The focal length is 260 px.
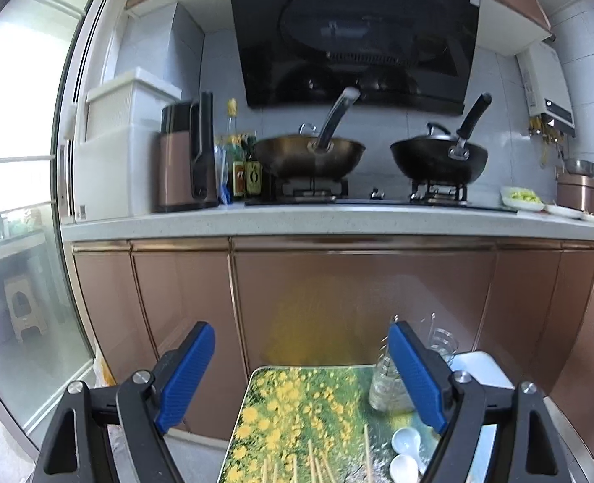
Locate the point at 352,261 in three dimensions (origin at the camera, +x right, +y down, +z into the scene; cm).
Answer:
(10.4, 3.6, 47.4)

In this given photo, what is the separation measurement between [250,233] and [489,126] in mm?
1199

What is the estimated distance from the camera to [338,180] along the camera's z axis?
29.71 inches

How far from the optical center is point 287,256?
482 millimetres

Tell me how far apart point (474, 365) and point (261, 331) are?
20.18 inches

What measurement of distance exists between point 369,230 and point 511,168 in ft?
3.55

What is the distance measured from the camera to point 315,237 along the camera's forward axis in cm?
47.0

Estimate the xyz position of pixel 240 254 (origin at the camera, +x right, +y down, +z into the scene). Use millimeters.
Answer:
(-108, 24, 490)

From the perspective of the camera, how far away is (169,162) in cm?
51.0

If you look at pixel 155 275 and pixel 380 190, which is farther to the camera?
pixel 380 190

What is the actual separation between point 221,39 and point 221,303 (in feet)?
3.79

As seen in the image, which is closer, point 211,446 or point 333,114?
point 333,114

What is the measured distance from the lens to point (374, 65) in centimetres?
74.8

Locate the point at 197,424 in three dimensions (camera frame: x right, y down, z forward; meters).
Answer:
(-0.323, 0.580, 0.629)

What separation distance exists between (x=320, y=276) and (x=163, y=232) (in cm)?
33.5

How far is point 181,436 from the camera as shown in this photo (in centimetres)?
66.3

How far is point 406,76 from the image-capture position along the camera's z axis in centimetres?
76.9

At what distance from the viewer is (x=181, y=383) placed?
0.08 m

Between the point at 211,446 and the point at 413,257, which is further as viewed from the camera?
the point at 211,446

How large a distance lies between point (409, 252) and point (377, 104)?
2.380 ft

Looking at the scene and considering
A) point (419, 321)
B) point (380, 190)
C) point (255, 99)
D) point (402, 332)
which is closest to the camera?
point (402, 332)

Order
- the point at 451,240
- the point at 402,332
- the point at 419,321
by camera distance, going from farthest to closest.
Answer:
the point at 419,321
the point at 451,240
the point at 402,332

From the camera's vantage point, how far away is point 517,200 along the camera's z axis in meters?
0.67
